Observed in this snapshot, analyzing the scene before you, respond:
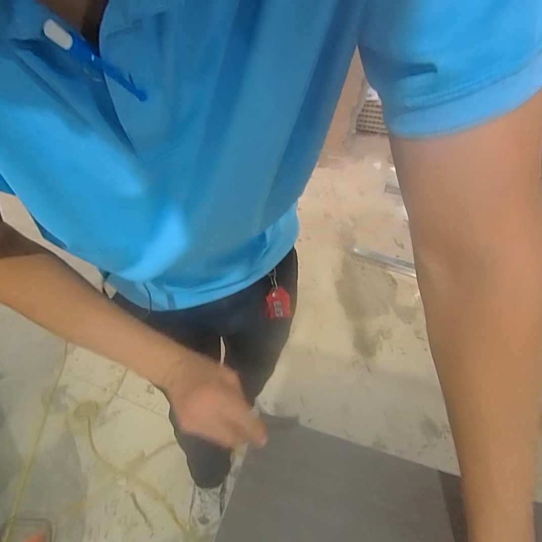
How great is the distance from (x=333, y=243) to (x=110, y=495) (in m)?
1.52

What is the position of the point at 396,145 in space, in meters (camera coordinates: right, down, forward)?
(0.085, -0.082, 0.219)

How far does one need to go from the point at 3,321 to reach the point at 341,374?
1.51 metres

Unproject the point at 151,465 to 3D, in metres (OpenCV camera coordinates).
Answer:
(-0.419, 0.694, 1.050)

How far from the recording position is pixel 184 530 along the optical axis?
89.8 centimetres

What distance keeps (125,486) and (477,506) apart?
1.15 m

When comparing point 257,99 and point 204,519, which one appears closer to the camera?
point 257,99

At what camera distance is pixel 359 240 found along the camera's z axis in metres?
1.84

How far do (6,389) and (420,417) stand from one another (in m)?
1.63

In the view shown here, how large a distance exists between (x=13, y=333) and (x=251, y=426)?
60.34 inches

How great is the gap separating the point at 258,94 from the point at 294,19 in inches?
1.64

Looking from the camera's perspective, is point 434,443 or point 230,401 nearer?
point 230,401

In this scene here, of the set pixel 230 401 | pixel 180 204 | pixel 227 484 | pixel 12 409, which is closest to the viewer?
pixel 180 204

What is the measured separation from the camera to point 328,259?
1.73 meters

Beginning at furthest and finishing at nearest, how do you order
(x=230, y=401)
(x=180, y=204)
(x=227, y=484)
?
(x=227, y=484), (x=230, y=401), (x=180, y=204)

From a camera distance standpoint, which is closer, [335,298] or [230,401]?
[230,401]

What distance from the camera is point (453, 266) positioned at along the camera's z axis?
0.20 meters

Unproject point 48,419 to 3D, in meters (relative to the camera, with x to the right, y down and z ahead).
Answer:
(-0.845, 0.579, 1.167)

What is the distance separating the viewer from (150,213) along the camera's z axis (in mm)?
289

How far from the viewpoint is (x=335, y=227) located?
75.09 inches

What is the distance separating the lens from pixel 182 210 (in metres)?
0.29

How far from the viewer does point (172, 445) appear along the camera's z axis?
109.3cm

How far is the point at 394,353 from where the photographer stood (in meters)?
1.31
